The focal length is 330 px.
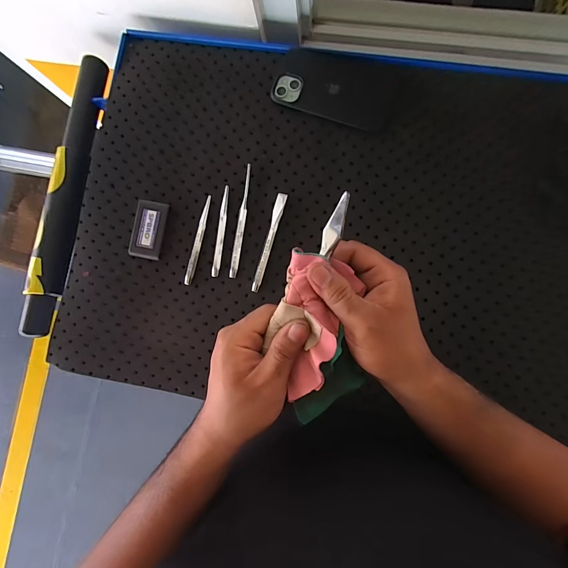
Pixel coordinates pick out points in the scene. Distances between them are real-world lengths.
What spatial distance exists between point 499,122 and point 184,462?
505 mm

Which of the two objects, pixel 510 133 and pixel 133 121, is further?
pixel 133 121

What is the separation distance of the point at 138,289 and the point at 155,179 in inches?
5.87

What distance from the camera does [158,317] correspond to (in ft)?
1.403

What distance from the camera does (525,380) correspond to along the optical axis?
36.6 centimetres

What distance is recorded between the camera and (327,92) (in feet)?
1.355

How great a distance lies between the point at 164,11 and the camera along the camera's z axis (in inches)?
17.80

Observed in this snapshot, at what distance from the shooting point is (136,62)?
18.31 inches

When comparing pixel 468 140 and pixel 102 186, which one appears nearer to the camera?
pixel 468 140

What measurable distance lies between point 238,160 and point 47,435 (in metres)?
1.743

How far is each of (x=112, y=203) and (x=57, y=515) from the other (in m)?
1.800

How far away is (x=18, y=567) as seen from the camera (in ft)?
4.925

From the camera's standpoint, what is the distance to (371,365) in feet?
0.809

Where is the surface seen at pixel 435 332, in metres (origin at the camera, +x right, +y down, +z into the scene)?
(0.176, 0.057, 0.378)

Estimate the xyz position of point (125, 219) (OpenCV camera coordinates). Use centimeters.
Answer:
(-21.2, -8.6, 43.8)

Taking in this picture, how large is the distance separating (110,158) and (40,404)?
1577mm

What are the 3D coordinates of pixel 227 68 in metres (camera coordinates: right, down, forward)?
(-0.077, -0.294, 0.447)

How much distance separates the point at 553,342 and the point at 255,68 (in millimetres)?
505

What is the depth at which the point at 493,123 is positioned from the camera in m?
0.398

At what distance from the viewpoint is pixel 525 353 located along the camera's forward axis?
36.9 centimetres

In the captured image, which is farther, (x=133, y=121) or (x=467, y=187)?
(x=133, y=121)
